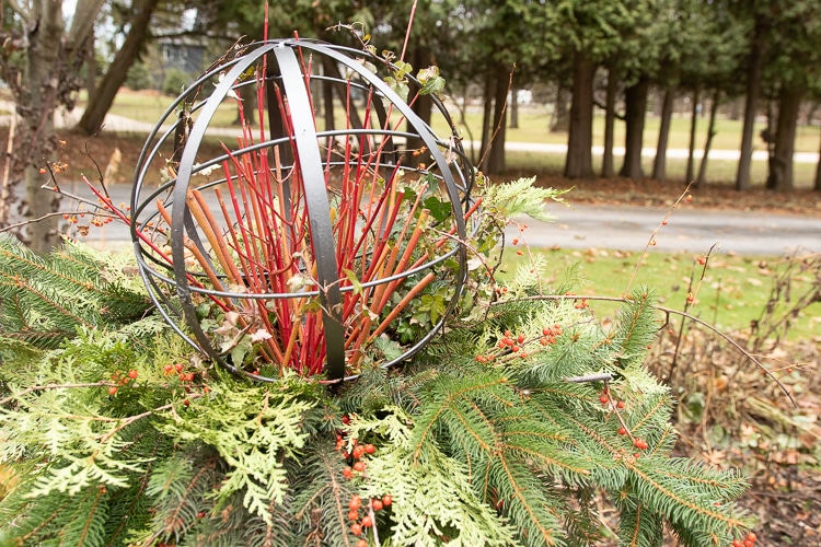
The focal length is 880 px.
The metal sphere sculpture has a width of 0.430 metres.
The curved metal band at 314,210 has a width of 0.021 metres.
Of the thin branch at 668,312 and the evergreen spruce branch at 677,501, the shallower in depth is the evergreen spruce branch.
